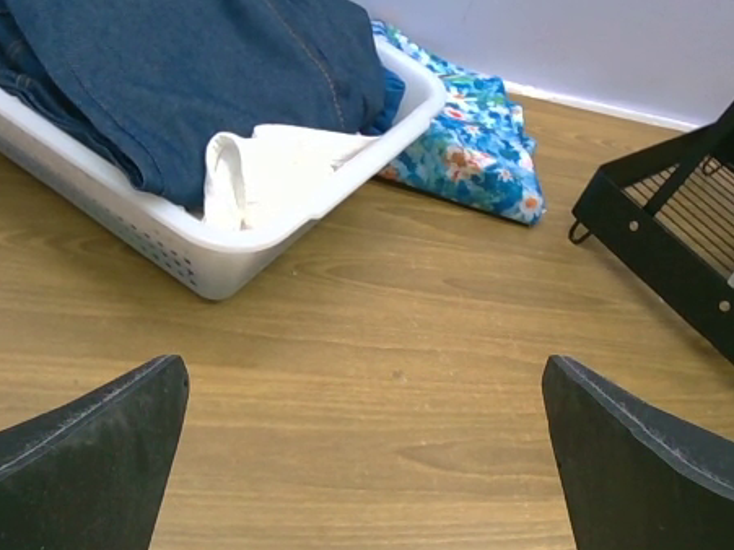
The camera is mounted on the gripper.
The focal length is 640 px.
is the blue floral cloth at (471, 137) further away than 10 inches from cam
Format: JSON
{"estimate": true}
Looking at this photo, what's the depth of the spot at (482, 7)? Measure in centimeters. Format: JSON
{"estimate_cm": 69.5}
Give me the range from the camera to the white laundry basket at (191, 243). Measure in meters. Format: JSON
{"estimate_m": 0.333}
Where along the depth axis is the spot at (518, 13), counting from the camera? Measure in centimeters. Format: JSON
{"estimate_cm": 70.2}
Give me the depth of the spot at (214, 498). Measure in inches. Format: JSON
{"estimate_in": 13.7}
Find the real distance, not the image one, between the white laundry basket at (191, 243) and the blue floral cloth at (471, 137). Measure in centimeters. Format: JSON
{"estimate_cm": 32.7}
